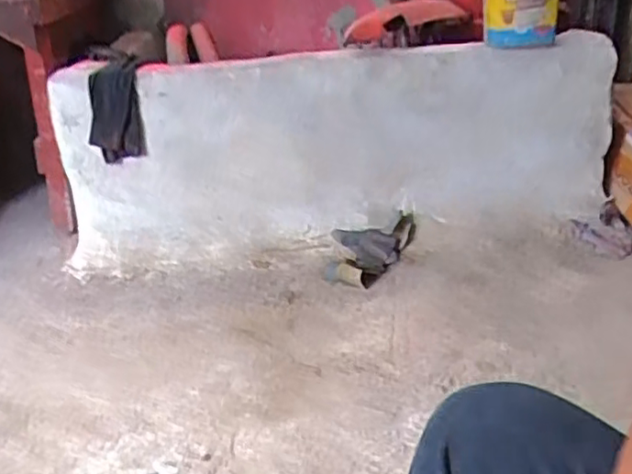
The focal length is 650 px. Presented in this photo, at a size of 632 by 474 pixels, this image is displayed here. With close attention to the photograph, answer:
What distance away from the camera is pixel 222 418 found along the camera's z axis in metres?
1.077

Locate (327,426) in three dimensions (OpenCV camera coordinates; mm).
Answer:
(17, 300, 1030)

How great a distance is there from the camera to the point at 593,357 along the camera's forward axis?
118.0 centimetres

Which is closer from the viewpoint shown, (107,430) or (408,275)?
(107,430)

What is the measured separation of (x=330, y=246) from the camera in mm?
1561

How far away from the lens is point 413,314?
1.335 metres

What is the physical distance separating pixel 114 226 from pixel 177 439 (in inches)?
26.78

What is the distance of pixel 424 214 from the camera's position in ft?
5.211

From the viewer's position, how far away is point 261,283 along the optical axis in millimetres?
1474

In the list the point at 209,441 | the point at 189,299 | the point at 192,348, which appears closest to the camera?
the point at 209,441

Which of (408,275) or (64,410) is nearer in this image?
(64,410)

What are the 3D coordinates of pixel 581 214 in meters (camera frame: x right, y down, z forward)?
(0.670, -0.056, 1.647)

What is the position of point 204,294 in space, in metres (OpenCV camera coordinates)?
(-0.250, 0.129, 1.457)

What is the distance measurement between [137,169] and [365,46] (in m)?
0.603

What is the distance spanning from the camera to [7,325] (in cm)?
137.5

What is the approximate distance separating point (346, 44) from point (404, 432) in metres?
0.840

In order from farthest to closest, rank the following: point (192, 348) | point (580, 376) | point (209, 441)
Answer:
point (192, 348)
point (580, 376)
point (209, 441)

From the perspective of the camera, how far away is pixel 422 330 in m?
1.277

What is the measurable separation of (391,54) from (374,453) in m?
0.986

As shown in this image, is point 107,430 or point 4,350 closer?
point 107,430

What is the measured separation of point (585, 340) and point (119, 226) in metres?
1.060

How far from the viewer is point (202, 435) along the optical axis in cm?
104.4

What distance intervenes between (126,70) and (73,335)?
1.886ft
